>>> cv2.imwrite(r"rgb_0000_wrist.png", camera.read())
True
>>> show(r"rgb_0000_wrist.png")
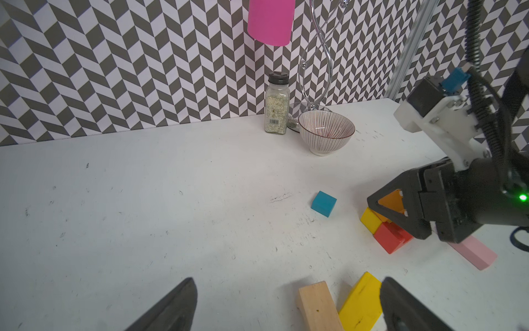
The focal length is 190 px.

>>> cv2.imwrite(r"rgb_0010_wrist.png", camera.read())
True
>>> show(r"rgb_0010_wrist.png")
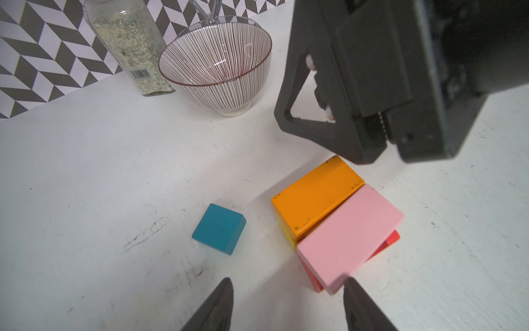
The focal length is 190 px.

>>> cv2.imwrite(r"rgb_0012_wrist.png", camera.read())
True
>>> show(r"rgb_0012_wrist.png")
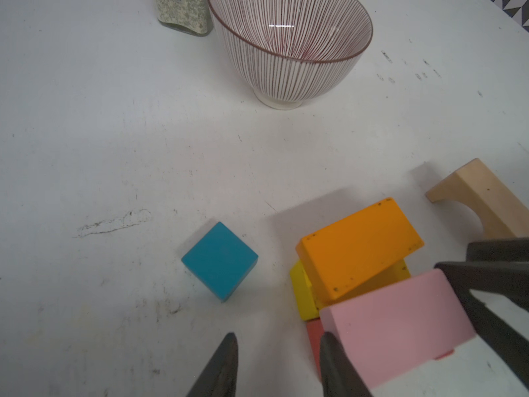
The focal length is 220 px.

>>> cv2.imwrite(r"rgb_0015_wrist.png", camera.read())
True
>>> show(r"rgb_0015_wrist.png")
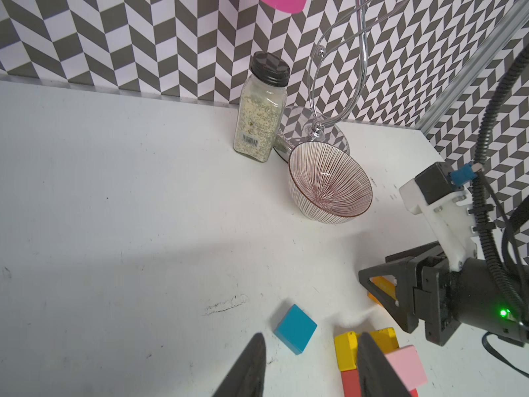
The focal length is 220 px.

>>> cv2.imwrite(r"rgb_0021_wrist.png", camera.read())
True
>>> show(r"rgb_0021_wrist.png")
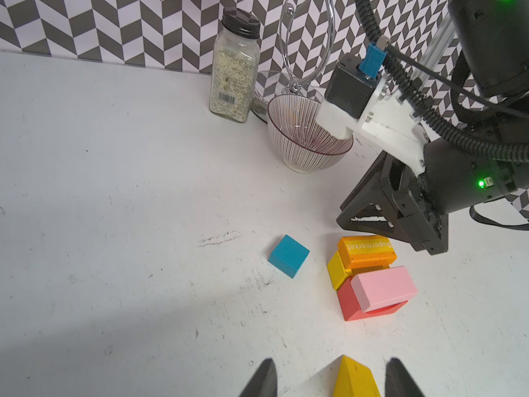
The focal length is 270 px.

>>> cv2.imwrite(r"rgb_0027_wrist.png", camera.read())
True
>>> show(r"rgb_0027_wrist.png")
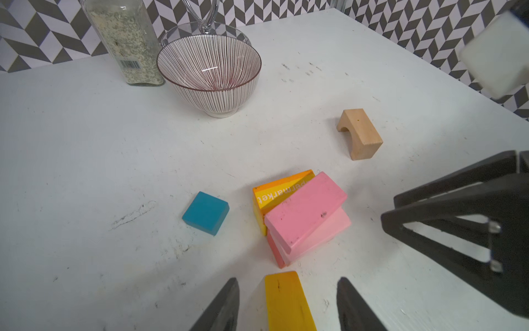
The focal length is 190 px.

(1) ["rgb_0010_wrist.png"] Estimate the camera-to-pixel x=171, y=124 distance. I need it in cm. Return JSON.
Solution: {"value_cm": 22.9}
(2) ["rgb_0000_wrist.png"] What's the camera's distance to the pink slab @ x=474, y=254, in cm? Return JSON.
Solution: {"value_cm": 24.7}
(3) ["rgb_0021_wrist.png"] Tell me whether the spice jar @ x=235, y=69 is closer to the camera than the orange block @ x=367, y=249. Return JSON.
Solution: {"value": false}
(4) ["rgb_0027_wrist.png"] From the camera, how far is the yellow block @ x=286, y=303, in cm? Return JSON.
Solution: {"value_cm": 13.2}
